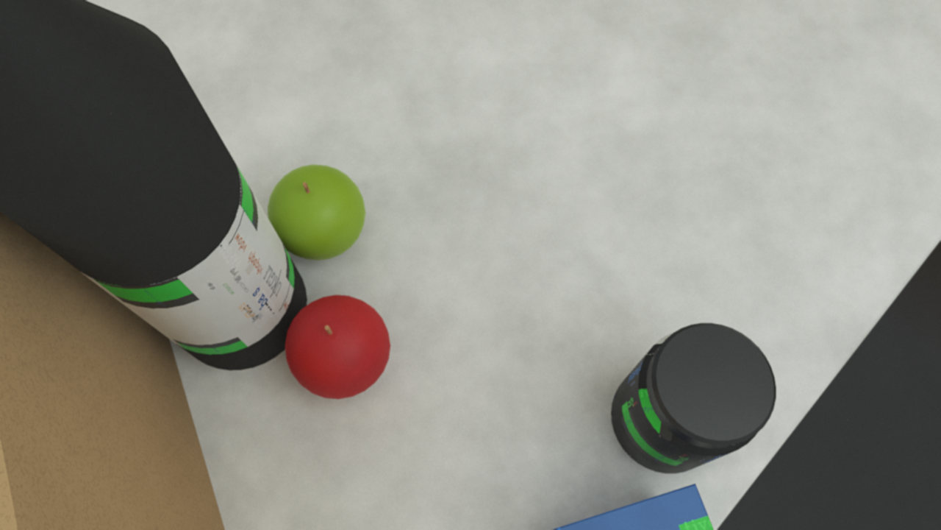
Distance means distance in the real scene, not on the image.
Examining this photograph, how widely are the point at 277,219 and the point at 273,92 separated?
0.142 metres

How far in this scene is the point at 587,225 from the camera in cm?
51.3

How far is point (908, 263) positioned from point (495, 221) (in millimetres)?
286

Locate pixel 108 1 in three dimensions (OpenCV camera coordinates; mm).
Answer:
(-290, -211, 586)

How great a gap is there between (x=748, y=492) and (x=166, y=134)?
1.166 meters

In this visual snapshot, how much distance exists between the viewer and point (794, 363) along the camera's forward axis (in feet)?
1.561

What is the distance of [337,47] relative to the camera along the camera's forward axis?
570mm

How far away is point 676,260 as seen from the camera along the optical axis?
50.3 centimetres

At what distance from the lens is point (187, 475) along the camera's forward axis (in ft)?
1.342

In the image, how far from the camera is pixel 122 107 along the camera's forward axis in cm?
25.3

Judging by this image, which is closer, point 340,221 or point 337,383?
point 337,383

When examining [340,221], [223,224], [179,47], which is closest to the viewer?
[223,224]

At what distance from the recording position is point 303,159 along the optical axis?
53.2cm

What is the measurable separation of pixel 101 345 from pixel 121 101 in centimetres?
15.5

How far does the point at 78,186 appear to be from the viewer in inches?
10.03

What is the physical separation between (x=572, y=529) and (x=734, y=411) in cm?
9.8

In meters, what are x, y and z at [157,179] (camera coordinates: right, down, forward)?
(-0.117, -0.032, 0.274)

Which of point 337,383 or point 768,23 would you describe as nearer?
point 337,383

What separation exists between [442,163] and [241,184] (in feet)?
0.671

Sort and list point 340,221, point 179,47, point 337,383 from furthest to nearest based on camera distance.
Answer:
point 179,47 → point 340,221 → point 337,383

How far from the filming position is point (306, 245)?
0.461 meters

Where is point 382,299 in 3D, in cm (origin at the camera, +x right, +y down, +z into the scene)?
(-5.9, 2.3, 49.1)

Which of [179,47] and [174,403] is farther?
[179,47]
